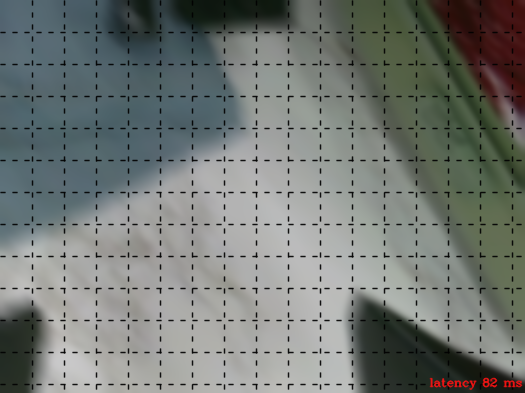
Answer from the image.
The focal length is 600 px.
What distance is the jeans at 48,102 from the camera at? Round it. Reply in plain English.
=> Maybe 39 centimetres.
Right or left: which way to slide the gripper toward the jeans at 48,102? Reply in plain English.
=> Going by the photo, left.
